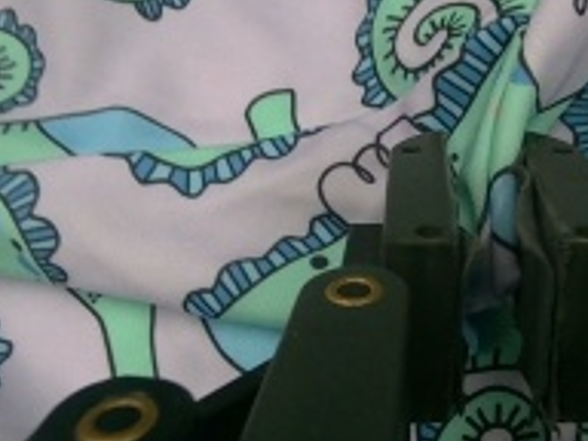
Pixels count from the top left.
Input: What distance is there between the spot at (x=494, y=65) and the spot at (x=454, y=408)? Give it in centimetres.
Output: 5.4
Input: How much farther off is the spot at (x=99, y=62) than the spot at (x=454, y=408)? Give it in centimetres.
Output: 5.8
Input: The spot at (x=320, y=390) or the spot at (x=173, y=1), which one's closer?
Output: spot at (x=320, y=390)
Input: So how far away from us is the spot at (x=509, y=252) in this picture? Give it in centimetres.
Output: 9.2
Input: Which one is less deep in the scene, the spot at (x=494, y=65) or the spot at (x=87, y=50)?
Output: spot at (x=494, y=65)
Input: Could you work out the distance between the spot at (x=87, y=50) and the spot at (x=173, y=1)? Give it in centimetres.
Output: 2.0
Input: Please compute the straight-line distance between the spot at (x=509, y=252) and the spot at (x=99, y=62). Give it in centimetres.
Output: 9.2
